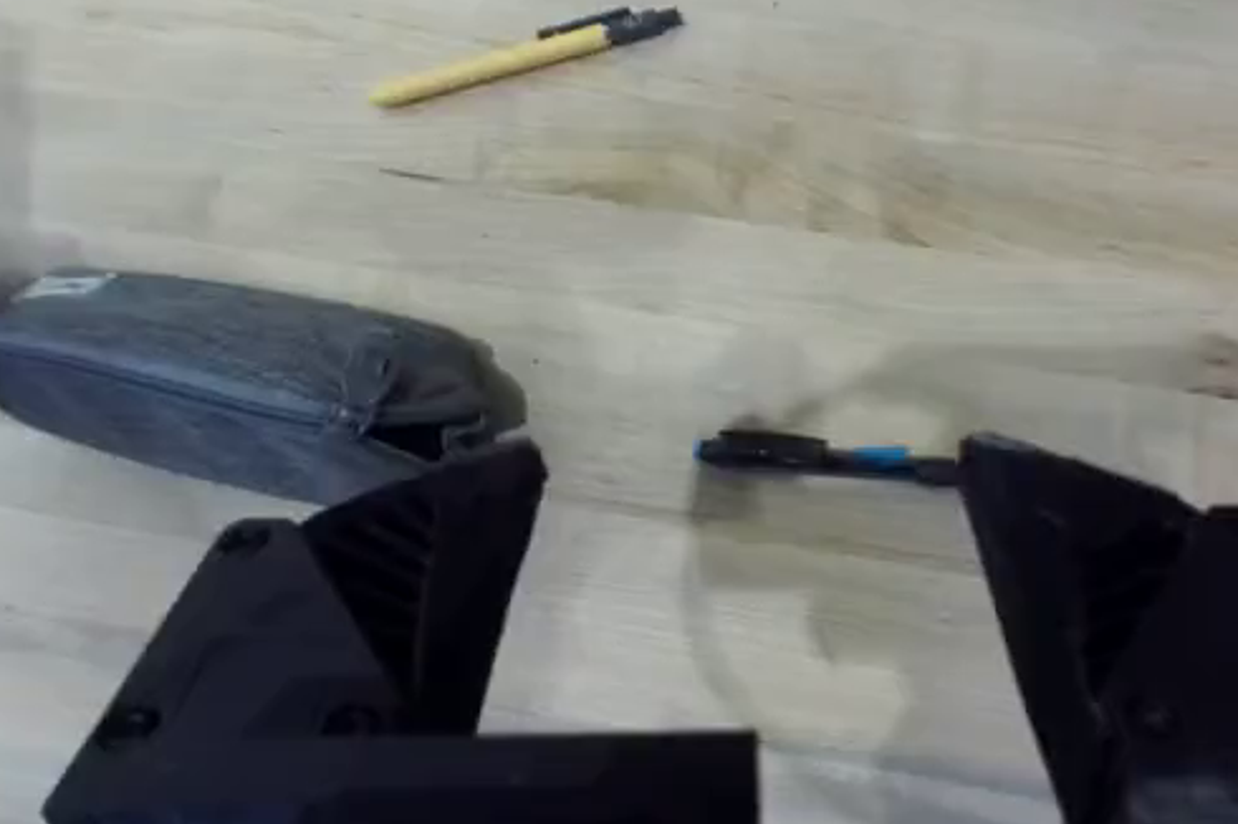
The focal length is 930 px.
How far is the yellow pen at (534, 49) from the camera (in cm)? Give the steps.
Actual size ≈ 14.3 cm
Opposite edges: (373, 94), (677, 11)
Size in the image = √((677 - 373)² + (94 - 11)²) = 315 px
Depth = focal length · actual size / size in the image = 930 · 14.3 / 315 = 42.2 cm
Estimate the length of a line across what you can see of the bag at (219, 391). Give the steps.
Actual size ≈ 7.9 cm
Opposite edges: (204, 475), (238, 286)
Size in the image = √((238 - 204)² + (475 - 286)²) = 192 px
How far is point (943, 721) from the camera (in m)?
0.391
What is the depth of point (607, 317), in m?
0.410
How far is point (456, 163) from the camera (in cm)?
41.9
